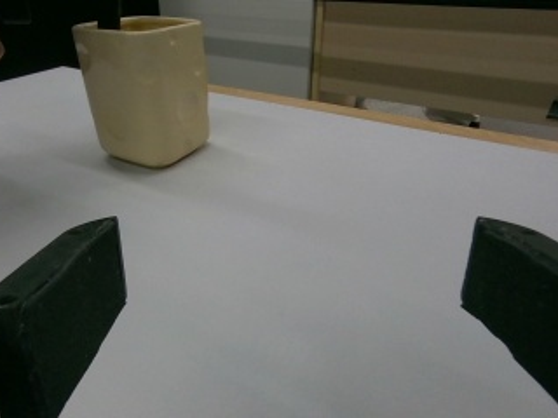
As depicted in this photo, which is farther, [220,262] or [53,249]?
[220,262]

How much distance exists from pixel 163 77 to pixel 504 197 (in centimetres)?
27.3

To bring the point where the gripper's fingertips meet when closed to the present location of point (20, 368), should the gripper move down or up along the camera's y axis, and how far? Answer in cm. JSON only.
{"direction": "down", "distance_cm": 1.9}

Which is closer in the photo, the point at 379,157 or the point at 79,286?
the point at 79,286

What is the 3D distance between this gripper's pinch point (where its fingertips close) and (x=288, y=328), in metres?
0.089

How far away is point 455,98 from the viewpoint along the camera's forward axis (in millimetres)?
1346

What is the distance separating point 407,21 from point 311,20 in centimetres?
33.6

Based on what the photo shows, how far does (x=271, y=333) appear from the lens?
182 mm

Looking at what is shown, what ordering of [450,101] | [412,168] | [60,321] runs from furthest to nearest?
[450,101] → [412,168] → [60,321]

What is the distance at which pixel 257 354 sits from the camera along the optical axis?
0.172 meters

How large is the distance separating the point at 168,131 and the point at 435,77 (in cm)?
127.2

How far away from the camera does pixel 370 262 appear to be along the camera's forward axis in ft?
0.747

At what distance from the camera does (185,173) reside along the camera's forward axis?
12.45 inches

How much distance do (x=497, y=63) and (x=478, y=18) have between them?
154 mm

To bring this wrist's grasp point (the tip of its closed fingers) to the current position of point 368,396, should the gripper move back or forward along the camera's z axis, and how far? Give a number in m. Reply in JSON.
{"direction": "forward", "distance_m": 0.044}

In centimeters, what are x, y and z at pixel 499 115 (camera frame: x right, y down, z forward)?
(74.4, -31.6, 131.5)

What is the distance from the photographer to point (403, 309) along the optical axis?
0.647ft

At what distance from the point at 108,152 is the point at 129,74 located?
0.287 ft

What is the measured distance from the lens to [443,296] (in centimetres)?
20.5

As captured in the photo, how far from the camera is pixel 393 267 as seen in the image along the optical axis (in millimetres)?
224

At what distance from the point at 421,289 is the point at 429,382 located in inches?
2.22

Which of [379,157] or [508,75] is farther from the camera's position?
[508,75]

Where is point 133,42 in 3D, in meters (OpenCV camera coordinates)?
(-0.102, -0.116, 0.258)

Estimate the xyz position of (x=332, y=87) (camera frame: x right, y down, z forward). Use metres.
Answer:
(0.210, -0.484, 1.523)

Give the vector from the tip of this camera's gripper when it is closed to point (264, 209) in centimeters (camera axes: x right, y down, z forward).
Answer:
(-1.4, -0.6, 15.9)

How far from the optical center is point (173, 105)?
11.74 inches

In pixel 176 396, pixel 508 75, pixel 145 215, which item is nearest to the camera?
pixel 176 396
